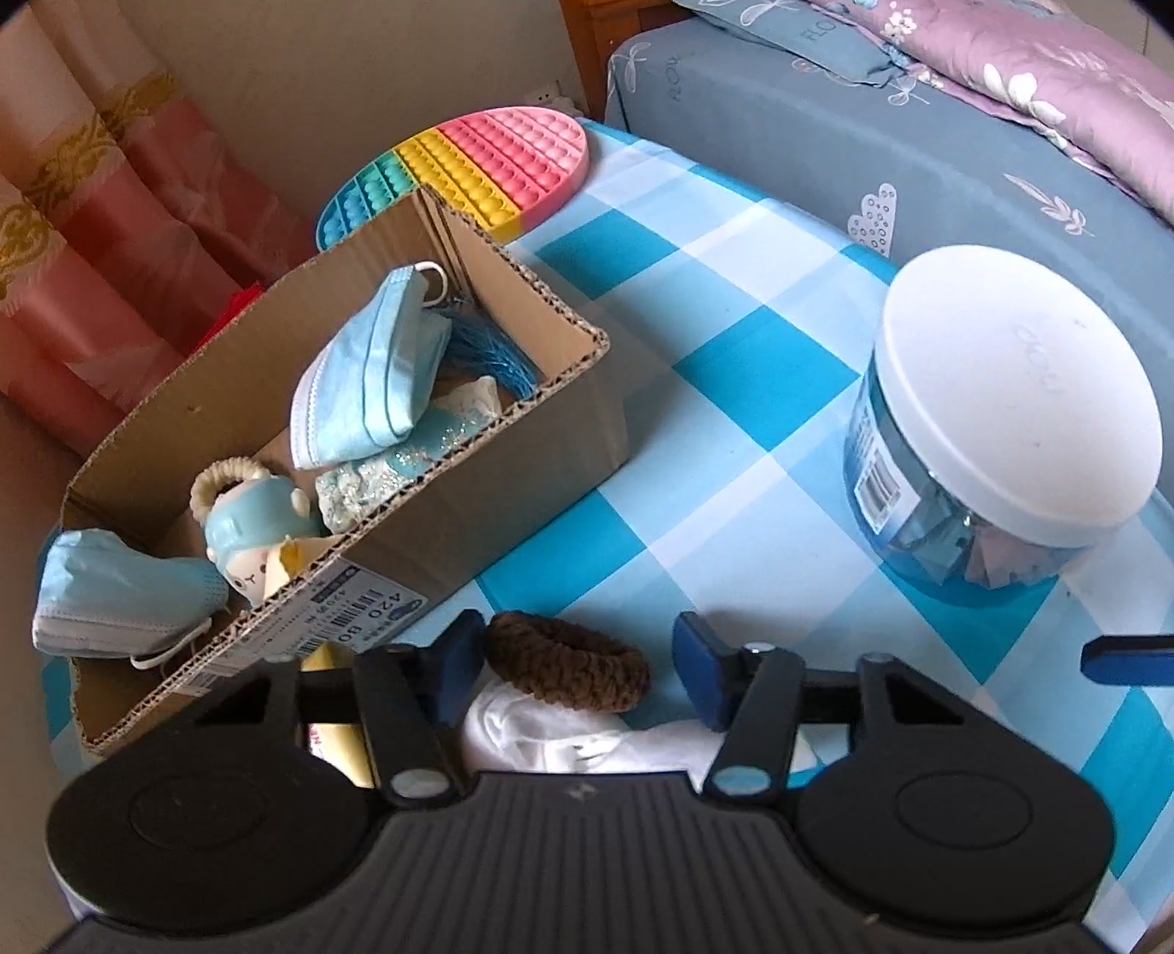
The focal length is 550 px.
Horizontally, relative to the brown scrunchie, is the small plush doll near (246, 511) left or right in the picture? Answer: Left
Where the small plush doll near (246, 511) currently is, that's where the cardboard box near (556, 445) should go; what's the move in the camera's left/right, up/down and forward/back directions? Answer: 11.2 centimeters left, 2.1 centimeters down and 0.9 centimeters forward
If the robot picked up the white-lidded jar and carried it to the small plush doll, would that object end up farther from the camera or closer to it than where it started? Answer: Farther
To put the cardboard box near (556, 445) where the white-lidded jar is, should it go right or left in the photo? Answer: Right
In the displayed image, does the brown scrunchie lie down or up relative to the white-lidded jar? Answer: Down
